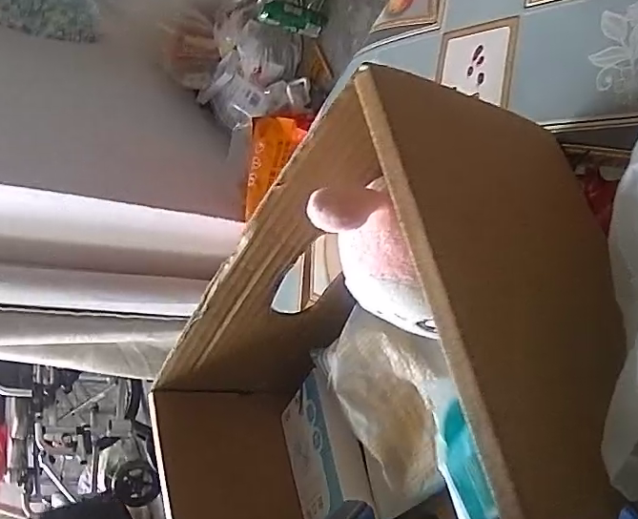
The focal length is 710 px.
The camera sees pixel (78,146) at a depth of 166.7 centimetres.
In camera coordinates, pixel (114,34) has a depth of 184.1 centimetres.
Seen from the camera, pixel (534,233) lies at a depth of 27.0 centimetres.
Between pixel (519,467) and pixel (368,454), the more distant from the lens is pixel (368,454).
